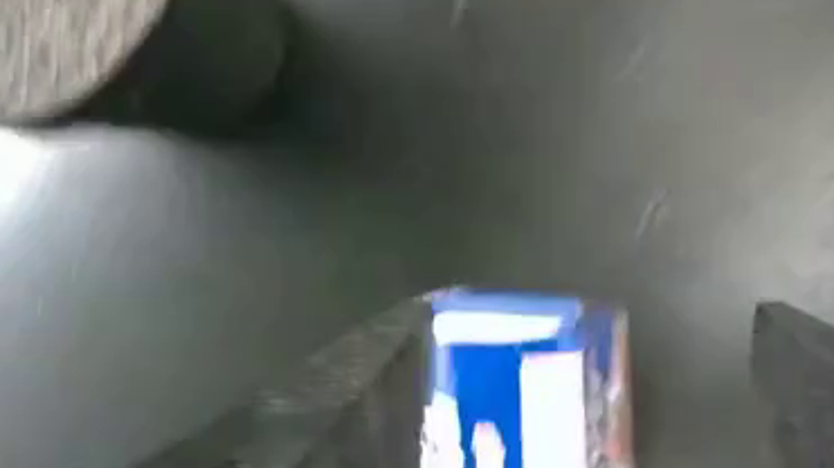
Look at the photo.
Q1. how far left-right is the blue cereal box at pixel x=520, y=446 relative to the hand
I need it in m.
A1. 0.012 m to the left

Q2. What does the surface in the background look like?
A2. It is a dull, dark grey surface with a few light scuff marks.

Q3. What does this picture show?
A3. A blurry close-up shows a blue and white box-like item near dark gripper fingers, with a dull grey surface behind it and part of a round object in the top left corner.

